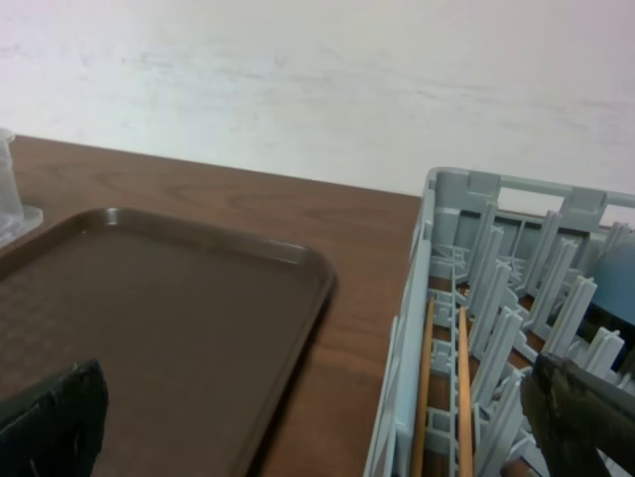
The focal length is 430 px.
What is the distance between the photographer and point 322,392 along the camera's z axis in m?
0.305

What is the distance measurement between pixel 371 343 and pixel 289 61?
388mm

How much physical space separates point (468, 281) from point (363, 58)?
304mm

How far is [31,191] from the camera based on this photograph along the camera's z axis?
53.9 cm

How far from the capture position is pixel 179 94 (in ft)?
2.020

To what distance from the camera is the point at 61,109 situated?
67.3 centimetres

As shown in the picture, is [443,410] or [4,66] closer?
[443,410]

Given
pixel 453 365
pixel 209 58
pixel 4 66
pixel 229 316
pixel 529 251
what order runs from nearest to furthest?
pixel 453 365 → pixel 229 316 → pixel 529 251 → pixel 209 58 → pixel 4 66

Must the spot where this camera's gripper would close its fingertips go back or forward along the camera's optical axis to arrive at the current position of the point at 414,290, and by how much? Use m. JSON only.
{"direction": "forward", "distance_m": 0.147}

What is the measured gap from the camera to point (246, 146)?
2.066 ft

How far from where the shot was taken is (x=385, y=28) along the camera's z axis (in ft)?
1.691

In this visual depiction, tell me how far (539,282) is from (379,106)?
290 millimetres

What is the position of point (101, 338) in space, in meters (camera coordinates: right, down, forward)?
(-0.168, 0.078, 0.329)

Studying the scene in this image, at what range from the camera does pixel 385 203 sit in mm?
580

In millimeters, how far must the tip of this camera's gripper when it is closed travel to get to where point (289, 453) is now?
195

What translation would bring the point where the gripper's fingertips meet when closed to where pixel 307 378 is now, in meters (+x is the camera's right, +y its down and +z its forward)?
(-0.005, 0.068, 0.219)

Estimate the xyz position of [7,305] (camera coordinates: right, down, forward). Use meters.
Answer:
(-0.261, 0.056, 0.352)

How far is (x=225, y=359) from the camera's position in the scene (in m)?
0.320

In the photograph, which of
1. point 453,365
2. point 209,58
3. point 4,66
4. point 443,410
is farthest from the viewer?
point 4,66

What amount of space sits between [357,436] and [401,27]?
45.2cm

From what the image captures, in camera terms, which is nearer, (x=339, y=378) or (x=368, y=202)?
(x=339, y=378)

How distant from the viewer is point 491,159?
1.829 ft

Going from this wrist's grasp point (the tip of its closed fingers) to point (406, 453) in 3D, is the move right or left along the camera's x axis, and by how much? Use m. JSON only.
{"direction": "right", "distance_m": 0.037}

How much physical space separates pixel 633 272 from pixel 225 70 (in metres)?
0.515

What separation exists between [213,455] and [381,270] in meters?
0.246

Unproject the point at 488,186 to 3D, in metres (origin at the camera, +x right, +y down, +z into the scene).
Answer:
(0.169, -0.052, 0.426)

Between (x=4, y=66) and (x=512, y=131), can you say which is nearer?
(x=512, y=131)
